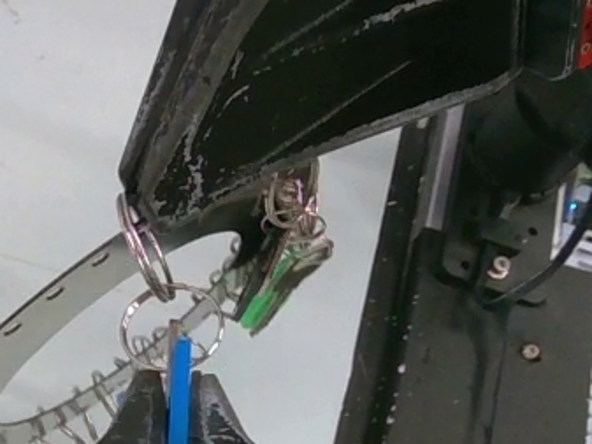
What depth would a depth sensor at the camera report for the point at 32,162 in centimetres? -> 45 cm.
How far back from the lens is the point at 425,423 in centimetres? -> 44 cm.
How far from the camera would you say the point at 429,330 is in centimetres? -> 46 cm.
